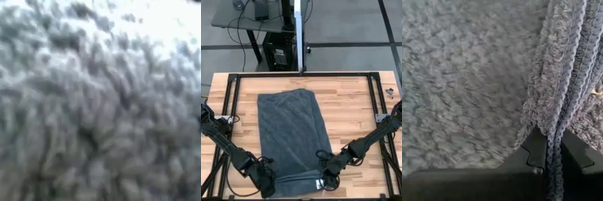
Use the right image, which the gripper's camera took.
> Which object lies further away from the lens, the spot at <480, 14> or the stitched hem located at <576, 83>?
spot at <480, 14>
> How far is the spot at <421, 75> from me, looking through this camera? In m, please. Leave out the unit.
0.125
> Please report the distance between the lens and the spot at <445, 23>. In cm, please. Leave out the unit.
12.5
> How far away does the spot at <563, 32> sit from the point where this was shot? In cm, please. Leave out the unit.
9.1
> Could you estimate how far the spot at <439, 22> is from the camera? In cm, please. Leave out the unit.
12.4
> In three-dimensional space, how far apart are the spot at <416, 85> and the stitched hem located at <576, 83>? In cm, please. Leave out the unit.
9.9
